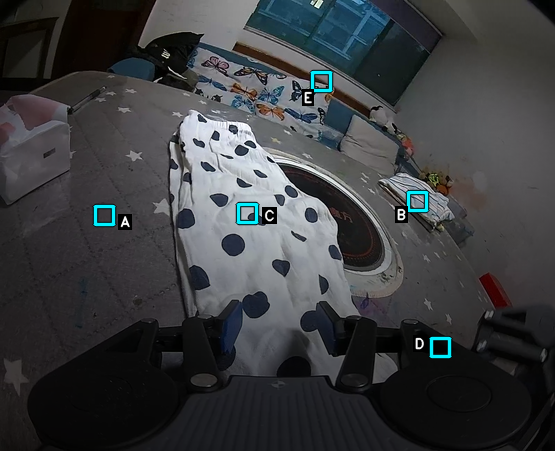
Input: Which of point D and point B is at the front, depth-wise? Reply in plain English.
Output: Point D sits closer.
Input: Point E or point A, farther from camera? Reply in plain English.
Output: Point E is further away.
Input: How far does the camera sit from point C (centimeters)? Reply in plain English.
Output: That's 26.2 centimeters.
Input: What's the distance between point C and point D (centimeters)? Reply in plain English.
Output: It comes to 22.0 centimeters.
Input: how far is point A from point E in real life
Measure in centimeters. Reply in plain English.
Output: My estimate is 263.9 centimeters.
